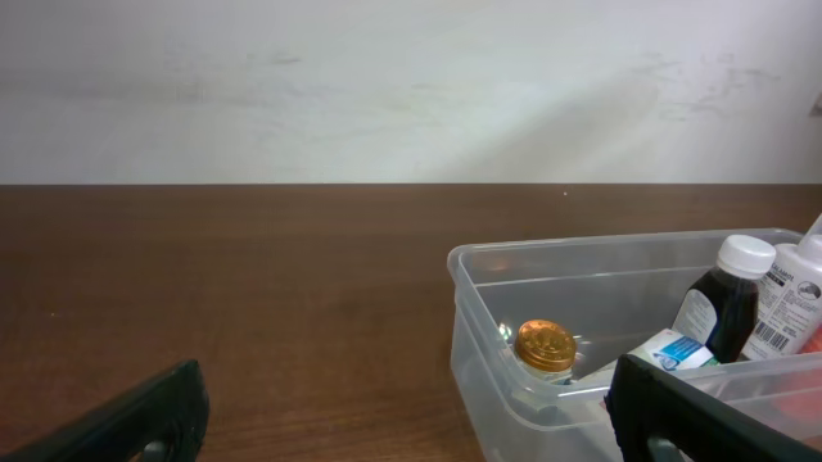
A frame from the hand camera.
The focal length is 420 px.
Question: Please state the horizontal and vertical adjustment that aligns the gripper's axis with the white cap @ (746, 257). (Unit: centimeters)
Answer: Go 23.7 centimeters right and 7.2 centimeters down.

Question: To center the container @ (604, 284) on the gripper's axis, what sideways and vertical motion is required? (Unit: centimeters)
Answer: Shift 15.9 centimeters right and 11.7 centimeters down.

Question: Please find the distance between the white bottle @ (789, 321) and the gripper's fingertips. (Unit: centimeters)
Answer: It measures 36.8 centimeters.

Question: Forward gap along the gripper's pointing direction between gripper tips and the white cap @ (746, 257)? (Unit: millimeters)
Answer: Estimated 184 millimeters.

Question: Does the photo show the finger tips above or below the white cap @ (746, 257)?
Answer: In the photo, the finger tips are below the white cap @ (746, 257).

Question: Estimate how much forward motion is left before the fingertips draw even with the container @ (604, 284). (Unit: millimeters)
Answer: That'd be 219 millimeters.

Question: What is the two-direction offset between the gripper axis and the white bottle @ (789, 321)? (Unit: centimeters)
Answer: It's 29.1 centimeters right and 13.0 centimeters down.

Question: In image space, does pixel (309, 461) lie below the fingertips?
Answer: Yes.

